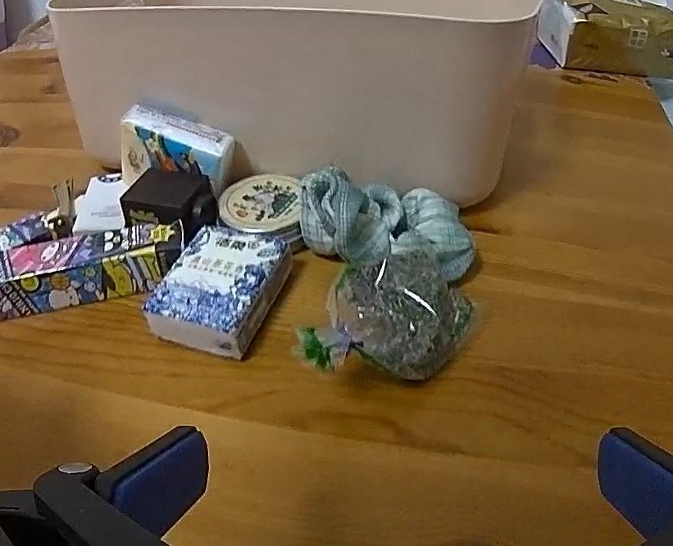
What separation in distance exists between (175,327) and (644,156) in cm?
35.1

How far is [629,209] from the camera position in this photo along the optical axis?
1.165 feet

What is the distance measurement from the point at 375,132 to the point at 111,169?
0.194m

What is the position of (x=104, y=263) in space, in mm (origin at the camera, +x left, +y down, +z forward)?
(115, -5, 289)

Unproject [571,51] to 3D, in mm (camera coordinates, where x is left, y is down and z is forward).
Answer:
(-217, -213, 524)

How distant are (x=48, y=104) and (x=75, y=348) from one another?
0.324m

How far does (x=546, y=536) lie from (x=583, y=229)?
0.656ft

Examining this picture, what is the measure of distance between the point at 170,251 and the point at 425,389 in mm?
139

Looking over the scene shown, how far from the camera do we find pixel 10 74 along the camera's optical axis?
0.577 metres

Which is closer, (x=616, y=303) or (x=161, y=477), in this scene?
(x=161, y=477)

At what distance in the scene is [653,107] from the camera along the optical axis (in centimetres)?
48.2

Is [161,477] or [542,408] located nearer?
[161,477]

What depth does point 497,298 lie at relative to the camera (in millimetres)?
296

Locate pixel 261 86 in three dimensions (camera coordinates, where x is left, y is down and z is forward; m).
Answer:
(0.040, -0.097, 0.308)

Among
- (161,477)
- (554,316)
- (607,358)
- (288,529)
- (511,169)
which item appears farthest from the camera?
(511,169)

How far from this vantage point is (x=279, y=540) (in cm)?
20.2

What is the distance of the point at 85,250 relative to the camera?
29.3 cm

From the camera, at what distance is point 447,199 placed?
1.100 ft

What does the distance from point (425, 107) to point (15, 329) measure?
0.236 m

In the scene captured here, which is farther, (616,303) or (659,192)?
(659,192)

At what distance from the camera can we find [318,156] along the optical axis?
333mm

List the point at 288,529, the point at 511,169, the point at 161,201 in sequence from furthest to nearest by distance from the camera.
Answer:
the point at 511,169
the point at 161,201
the point at 288,529

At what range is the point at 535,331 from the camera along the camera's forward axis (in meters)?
0.278
